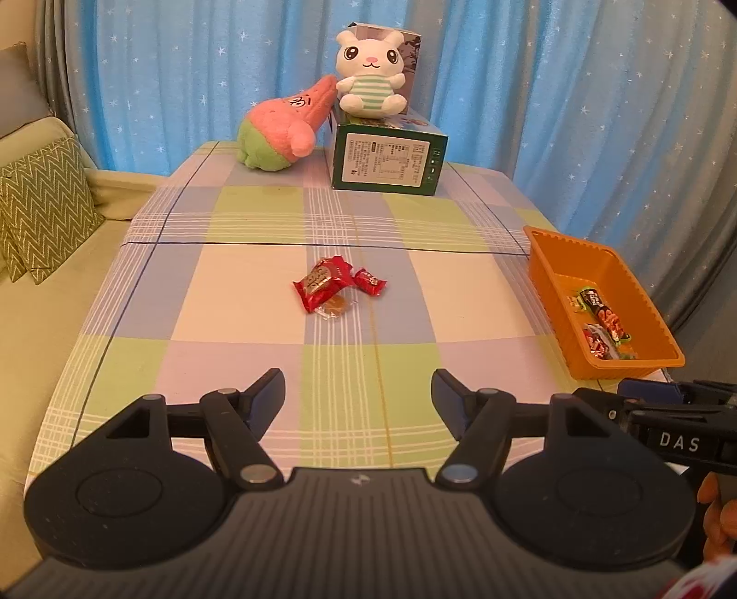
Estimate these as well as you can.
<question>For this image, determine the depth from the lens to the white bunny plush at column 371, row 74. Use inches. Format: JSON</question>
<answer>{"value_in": 20.3}</answer>
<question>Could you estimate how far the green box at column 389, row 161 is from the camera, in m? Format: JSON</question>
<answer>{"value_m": 0.591}</answer>
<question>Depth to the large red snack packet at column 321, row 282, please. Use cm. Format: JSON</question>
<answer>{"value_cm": 38.1}</answer>
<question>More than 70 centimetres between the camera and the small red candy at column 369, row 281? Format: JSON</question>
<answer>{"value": false}</answer>
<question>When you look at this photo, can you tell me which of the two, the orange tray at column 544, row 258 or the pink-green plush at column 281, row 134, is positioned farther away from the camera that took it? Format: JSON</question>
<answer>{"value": "pink-green plush"}</answer>
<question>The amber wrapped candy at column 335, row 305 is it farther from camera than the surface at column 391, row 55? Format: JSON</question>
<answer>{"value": false}</answer>
